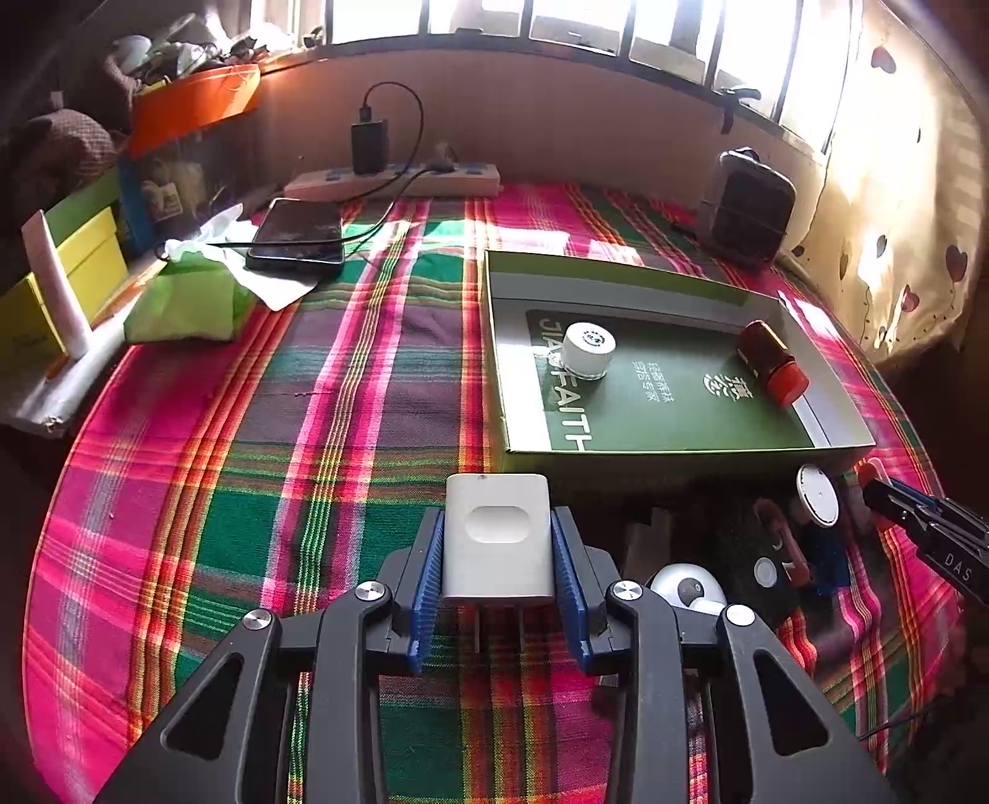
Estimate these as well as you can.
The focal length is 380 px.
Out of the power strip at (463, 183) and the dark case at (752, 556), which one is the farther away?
the power strip

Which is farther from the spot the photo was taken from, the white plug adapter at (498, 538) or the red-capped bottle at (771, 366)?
the red-capped bottle

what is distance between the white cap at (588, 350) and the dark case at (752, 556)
12.4 cm

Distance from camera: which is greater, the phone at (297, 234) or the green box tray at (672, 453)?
the phone

